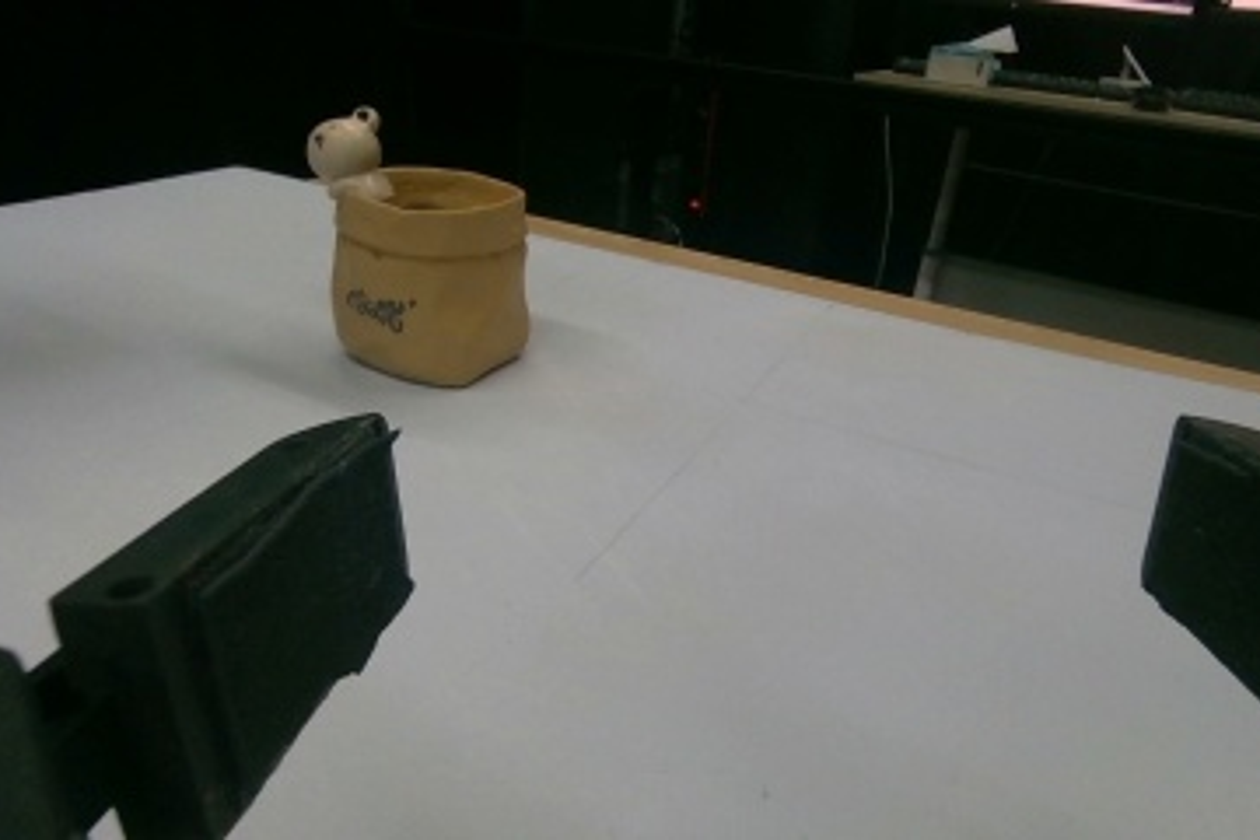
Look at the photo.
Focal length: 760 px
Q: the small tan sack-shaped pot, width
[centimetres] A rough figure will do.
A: 8
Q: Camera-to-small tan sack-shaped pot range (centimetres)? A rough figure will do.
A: 29
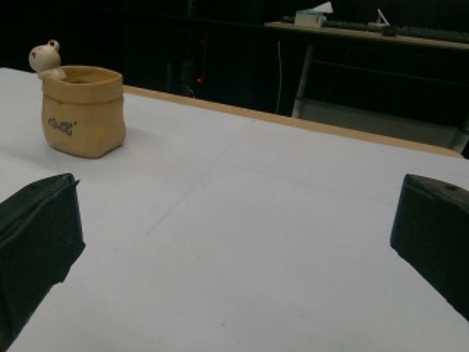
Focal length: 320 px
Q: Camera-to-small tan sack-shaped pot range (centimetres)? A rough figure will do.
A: 30
